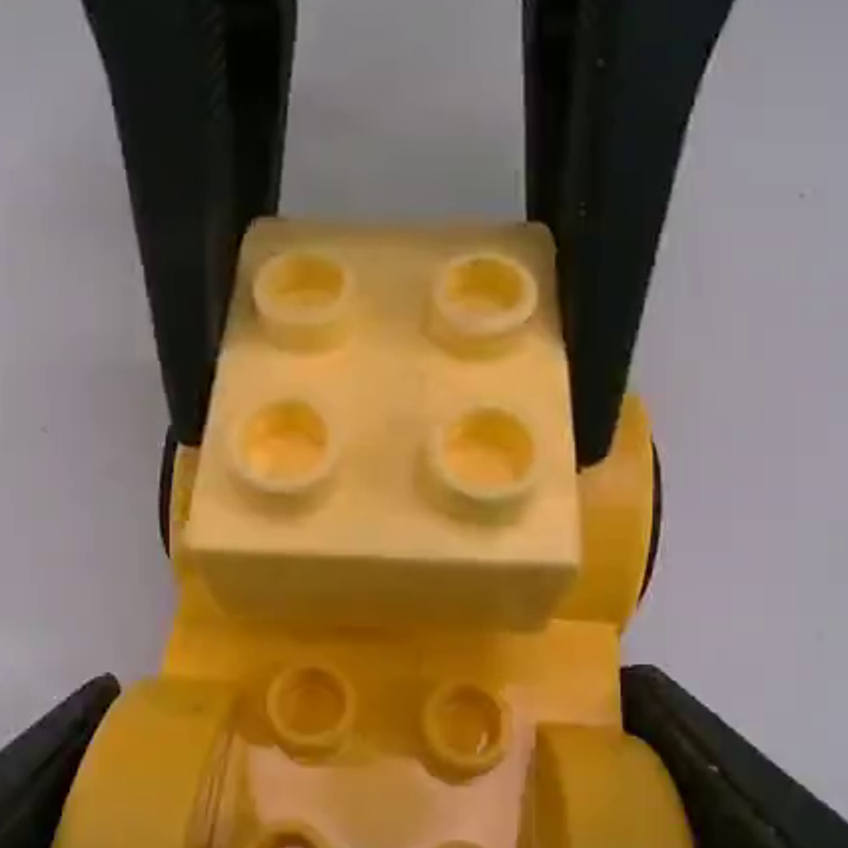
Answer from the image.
| width (the square yellow block) | 3.3 cm |
